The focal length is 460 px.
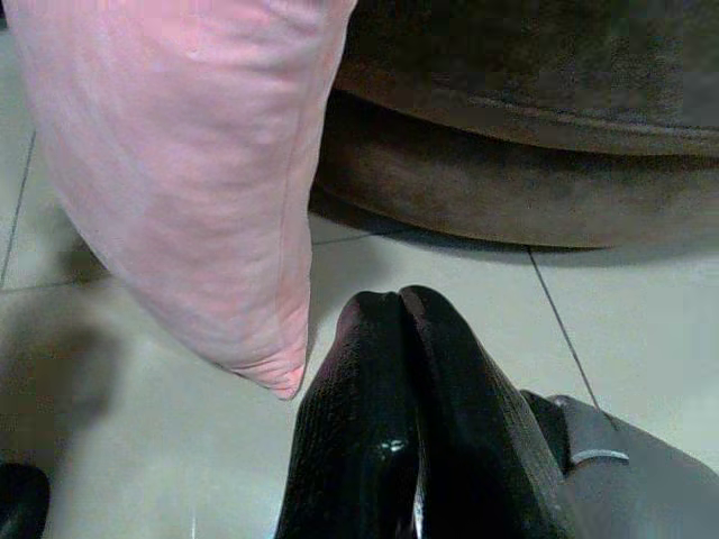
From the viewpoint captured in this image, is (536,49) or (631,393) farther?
(631,393)

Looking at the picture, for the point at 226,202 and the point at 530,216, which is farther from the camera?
the point at 530,216

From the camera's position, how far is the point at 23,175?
0.573 meters

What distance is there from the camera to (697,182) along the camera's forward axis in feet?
1.155

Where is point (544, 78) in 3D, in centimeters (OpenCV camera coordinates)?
(11.0, -11.2, 26.5)

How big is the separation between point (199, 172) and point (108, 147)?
5.1cm

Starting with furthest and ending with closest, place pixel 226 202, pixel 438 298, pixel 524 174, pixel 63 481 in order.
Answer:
pixel 63 481
pixel 524 174
pixel 226 202
pixel 438 298

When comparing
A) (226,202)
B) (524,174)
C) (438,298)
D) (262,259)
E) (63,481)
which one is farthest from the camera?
(63,481)

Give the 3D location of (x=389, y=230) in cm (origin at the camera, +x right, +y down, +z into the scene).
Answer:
(3.7, -4.3, 53.7)

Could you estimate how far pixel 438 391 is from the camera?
0.205 feet

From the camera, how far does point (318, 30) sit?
18.6 cm

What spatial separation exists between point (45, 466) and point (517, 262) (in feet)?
1.716

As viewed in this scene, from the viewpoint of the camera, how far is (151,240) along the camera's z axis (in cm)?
26.6

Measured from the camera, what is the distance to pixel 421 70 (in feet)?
0.935

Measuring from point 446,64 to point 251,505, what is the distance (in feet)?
1.297

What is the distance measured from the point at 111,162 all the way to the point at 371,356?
0.221 meters

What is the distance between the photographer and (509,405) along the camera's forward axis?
63 millimetres

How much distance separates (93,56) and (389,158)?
0.235 m

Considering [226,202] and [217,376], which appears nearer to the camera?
[226,202]

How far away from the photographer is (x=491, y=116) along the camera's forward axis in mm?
299

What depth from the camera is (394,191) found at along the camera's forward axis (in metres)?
0.419

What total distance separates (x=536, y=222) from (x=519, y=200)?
4.1 cm

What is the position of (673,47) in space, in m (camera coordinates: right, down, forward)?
(0.167, -0.116, 0.238)
